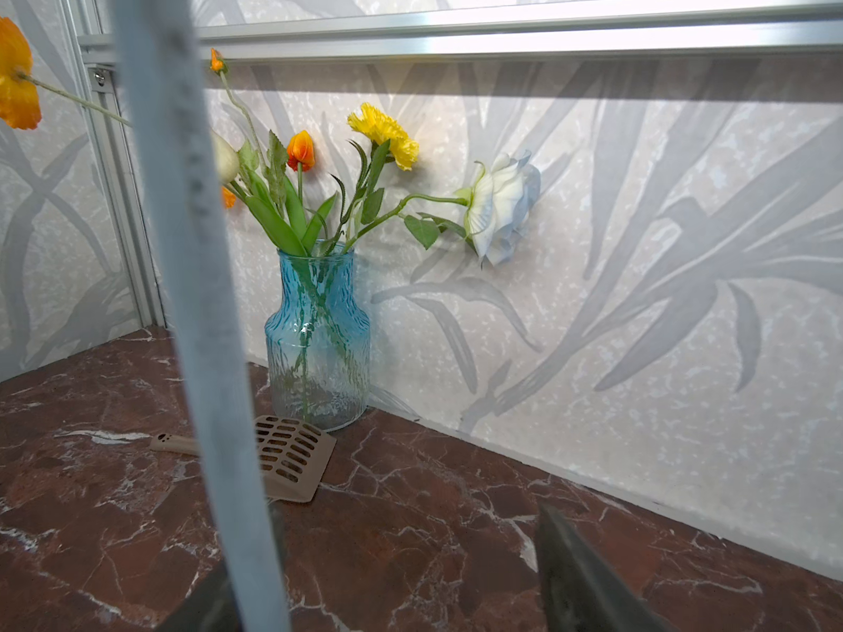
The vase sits 324 mm from the gripper's fingertips.
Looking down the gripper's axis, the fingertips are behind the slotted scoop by 217 mm.
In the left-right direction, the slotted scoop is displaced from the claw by 122 mm to the left.
